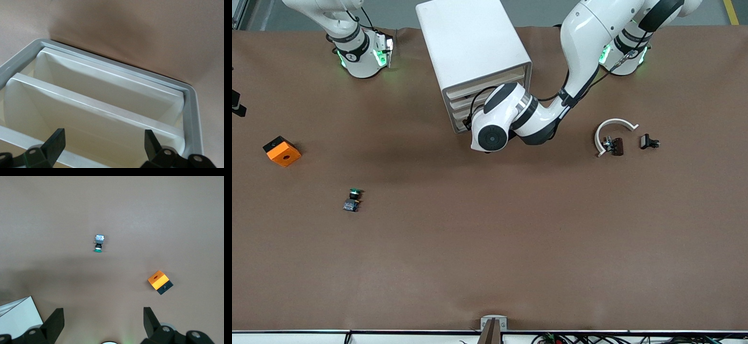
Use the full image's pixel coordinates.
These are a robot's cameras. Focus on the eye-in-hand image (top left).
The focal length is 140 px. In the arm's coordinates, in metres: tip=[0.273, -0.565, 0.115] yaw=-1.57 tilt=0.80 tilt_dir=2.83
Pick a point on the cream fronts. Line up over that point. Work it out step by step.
Cream fronts: pixel (105, 105)
Going straight down, the gripper lands at: (112, 113)
Error right in the image ≈ -0.014 m
Error up in the image ≈ 0.005 m
Image right, in the arm's axes = (cos(yaw), sin(yaw)) = (cos(-1.57), sin(-1.57)) = (0.001, -1.000)
Image up, in the arm's axes = (-sin(yaw), cos(yaw)) = (1.000, 0.001)
Move = error right × image right + error up × image up = -0.014 × (0.001, -1.000) + 0.005 × (1.000, 0.001) = (0.005, 0.014) m
Target = tip + move = (0.273, -0.565) + (0.005, 0.014) = (0.278, -0.551) m
Length of the move = √(0.005² + 0.014²) = 0.015 m
Lined up to begin with (within 0.02 m)? 0.015 < 0.02, so yes
